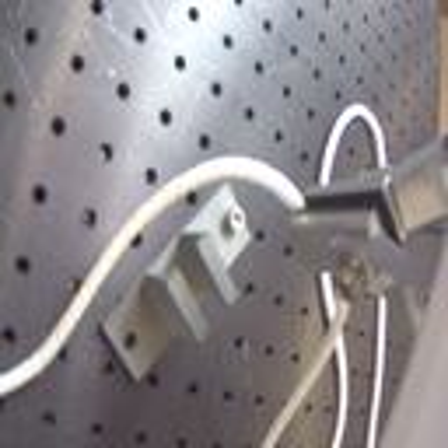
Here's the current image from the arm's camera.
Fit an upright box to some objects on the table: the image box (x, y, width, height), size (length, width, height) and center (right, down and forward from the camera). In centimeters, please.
- gray metal bracket: [102, 186, 150, 196], [8.6, 3.0, 2.9], [-1.5, 2.0, 17.3] cm

